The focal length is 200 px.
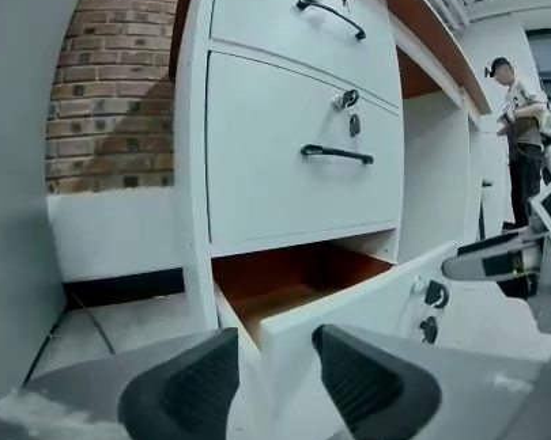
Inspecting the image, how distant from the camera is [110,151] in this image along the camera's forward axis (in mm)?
506

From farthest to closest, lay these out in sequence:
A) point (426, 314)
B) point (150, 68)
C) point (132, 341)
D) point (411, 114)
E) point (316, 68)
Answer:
point (411, 114)
point (150, 68)
point (132, 341)
point (316, 68)
point (426, 314)

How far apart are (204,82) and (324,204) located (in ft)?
0.556

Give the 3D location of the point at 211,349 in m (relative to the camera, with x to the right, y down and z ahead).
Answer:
(-0.030, 0.061, 0.084)

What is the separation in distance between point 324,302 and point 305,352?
33mm

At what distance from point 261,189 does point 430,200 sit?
75.8 cm

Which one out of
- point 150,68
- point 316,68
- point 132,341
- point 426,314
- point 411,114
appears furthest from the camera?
point 411,114

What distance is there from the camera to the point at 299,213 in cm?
21.2

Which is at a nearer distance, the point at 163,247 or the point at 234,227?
the point at 234,227

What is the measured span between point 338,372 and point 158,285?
637 mm

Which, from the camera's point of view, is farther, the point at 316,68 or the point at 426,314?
the point at 316,68

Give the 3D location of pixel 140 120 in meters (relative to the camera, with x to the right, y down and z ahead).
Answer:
(-0.419, -0.314, 0.536)

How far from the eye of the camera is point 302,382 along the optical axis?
111mm

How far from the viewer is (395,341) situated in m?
0.080

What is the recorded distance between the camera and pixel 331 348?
96 millimetres

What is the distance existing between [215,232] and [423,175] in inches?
32.07

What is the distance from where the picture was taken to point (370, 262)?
0.341 m

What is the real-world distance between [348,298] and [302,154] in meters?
0.143

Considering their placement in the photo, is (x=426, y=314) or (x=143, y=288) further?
(x=143, y=288)

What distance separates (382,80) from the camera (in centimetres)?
25.6

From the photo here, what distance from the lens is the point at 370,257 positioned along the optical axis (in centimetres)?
34.2

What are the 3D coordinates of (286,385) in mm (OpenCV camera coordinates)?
(7, 103, 107)

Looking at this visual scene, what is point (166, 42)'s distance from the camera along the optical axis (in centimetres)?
52.1
